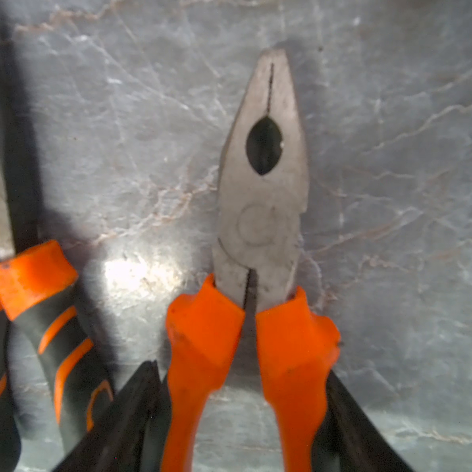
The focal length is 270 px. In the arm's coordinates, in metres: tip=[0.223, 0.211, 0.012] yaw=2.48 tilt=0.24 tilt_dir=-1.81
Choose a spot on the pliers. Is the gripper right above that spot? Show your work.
Pliers: pixel (6, 279)
Going straight down, the gripper lands at: (232, 370)
Gap right in the image ≈ -0.066 m
Gap up in the image ≈ 0.039 m
Image right, in the arm's axes = (cos(yaw), sin(yaw)) = (cos(2.48), sin(2.48)) = (-0.789, 0.614)
Image up, in the arm's axes = (-sin(yaw), cos(yaw)) = (-0.614, -0.789)
Move = gap right × image right + gap up × image up = -0.066 × (-0.789, 0.614) + 0.039 × (-0.614, -0.789) = (0.028, -0.071) m
Target = tip + move = (0.223, 0.211) + (0.028, -0.071) = (0.251, 0.140) m
Length of the move = √(0.028² + (-0.071)²) = 0.076 m
Lined up (within 0.02 m)? 0.076 ≥ 0.02, so no
